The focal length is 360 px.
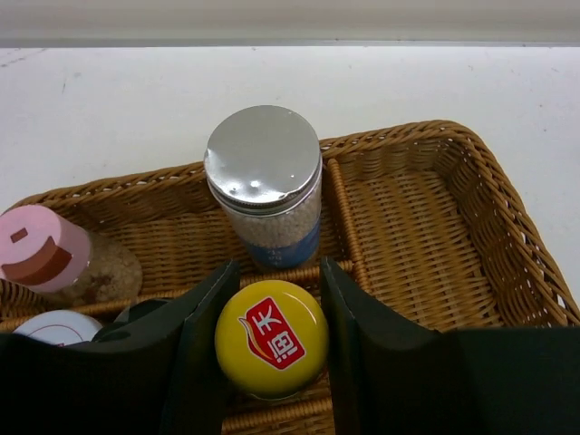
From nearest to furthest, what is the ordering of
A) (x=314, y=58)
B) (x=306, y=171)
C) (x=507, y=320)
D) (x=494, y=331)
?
(x=494, y=331), (x=306, y=171), (x=507, y=320), (x=314, y=58)

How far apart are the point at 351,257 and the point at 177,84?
29.4cm

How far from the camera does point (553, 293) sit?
0.236m

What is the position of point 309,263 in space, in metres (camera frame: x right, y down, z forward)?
(0.014, 0.032, 0.272)

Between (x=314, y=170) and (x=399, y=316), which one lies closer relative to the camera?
(x=399, y=316)

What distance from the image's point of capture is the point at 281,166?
169 mm

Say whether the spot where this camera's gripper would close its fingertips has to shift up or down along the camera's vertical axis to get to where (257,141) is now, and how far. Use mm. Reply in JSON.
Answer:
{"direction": "up", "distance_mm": 58}

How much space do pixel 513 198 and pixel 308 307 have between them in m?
0.229

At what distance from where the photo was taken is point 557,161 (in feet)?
1.118

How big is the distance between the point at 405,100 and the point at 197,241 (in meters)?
0.262

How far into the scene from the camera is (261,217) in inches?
6.90

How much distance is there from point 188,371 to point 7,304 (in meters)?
0.258

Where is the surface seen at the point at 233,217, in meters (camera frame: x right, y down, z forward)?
(-0.030, -0.002, 0.186)

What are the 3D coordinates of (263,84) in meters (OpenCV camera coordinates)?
(-0.032, -0.152, 0.399)

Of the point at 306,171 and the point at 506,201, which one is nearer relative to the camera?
the point at 306,171

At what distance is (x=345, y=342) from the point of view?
0.079 m

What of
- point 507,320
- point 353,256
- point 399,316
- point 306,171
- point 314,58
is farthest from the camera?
point 314,58

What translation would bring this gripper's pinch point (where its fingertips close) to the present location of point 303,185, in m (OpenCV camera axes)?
(0.010, -0.036, 0.017)

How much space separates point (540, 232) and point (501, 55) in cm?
21.8

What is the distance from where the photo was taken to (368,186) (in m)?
0.329

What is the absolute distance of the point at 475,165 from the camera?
0.282 m

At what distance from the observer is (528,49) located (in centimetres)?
40.3

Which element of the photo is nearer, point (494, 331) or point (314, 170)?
point (494, 331)

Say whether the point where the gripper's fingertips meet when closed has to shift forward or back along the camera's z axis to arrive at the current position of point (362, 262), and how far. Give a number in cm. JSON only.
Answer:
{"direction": "forward", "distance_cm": 9.7}

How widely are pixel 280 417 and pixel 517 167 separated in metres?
0.309

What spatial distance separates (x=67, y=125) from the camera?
1.279ft

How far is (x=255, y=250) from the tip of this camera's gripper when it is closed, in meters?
0.080
